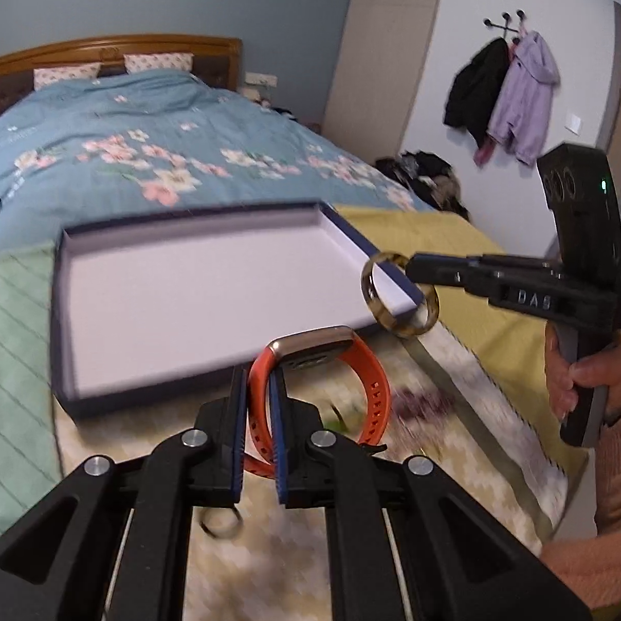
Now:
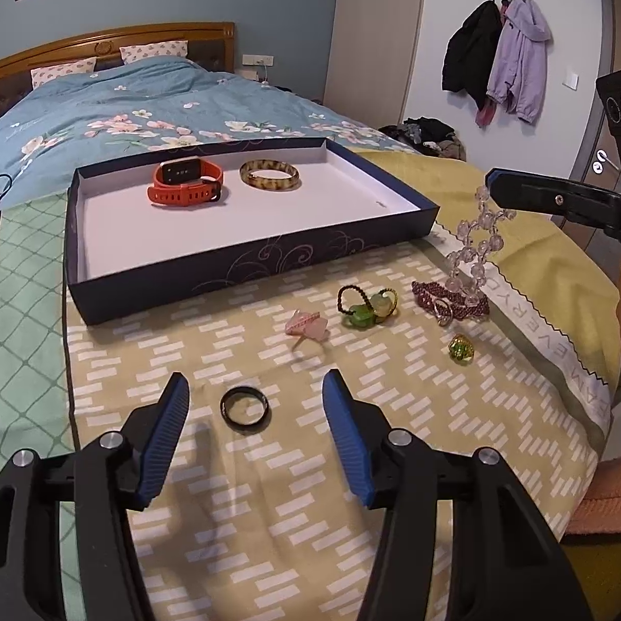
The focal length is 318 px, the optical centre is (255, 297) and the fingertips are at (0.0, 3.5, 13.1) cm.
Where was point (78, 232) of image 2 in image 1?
[63, 320]
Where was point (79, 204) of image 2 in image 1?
[65, 271]
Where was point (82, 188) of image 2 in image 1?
[68, 248]
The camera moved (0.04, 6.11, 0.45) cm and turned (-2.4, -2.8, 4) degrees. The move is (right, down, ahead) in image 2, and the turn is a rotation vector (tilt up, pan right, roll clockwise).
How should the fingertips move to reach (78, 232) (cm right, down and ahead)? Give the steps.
Same point in image 1: (63, 320)
Lens distortion: too large to triangulate
Depth ≈ 20.9 cm
Right of the camera ≈ -13.4 cm
Down from the camera ≈ -4.9 cm
From the fingertips = (right, down, depth) - fingertips = (-13.4, -4.9, 20.9) - (0.0, 3.5, 13.1) = (-13.4, -8.4, 7.8) cm
Is that point where the fingertips would close? no
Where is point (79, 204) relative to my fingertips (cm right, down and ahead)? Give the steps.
Same point in image 1: (65, 271)
Lens distortion: too large to triangulate
Depth ≈ 24.3 cm
Right of the camera ≈ -15.7 cm
Down from the camera ≈ -8.2 cm
From the fingertips = (right, down, depth) - fingertips = (-15.7, -8.2, 24.3) - (0.0, 3.5, 13.1) = (-15.7, -11.7, 11.2) cm
Is that point where the fingertips would close? no
